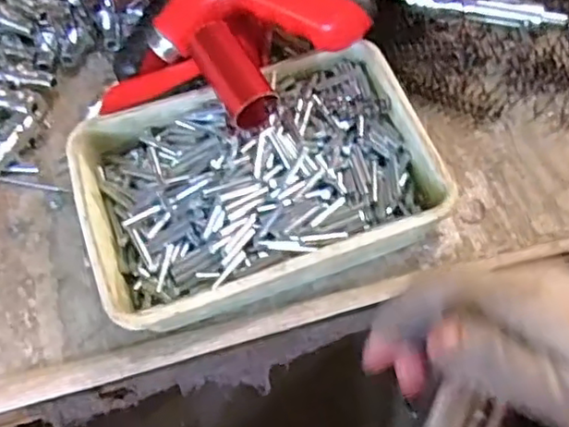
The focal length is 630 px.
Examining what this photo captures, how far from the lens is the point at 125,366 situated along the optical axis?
34.5 centimetres

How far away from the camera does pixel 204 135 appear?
0.38 meters

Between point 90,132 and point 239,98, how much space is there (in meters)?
0.10

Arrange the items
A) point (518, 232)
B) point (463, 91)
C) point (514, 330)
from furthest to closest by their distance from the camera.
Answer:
point (463, 91) → point (518, 232) → point (514, 330)

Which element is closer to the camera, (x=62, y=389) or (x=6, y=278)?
(x=62, y=389)

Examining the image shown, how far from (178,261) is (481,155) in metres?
0.20

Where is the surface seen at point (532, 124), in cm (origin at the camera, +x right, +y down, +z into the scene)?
(16.2, -5.8, 41.0)

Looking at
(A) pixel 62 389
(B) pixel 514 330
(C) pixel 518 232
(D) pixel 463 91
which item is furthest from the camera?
(D) pixel 463 91

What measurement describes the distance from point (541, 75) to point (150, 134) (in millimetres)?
265

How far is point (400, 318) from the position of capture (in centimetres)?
25.9

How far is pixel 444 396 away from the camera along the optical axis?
26.2 cm

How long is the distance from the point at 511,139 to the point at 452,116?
0.04m

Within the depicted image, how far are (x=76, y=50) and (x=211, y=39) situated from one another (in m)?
0.15

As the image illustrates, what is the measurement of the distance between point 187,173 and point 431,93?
17.6cm

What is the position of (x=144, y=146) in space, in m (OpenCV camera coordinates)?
(-0.087, -0.041, 0.388)

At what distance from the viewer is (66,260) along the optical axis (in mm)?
389

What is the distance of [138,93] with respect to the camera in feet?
1.33

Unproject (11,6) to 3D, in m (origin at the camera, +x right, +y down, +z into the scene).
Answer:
(-0.199, -0.151, 0.458)

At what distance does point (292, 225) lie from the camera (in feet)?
1.15

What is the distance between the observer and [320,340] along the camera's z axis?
0.35 meters

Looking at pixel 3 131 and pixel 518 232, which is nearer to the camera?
pixel 518 232

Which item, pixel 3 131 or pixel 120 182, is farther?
pixel 3 131

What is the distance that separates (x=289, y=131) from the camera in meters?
0.37
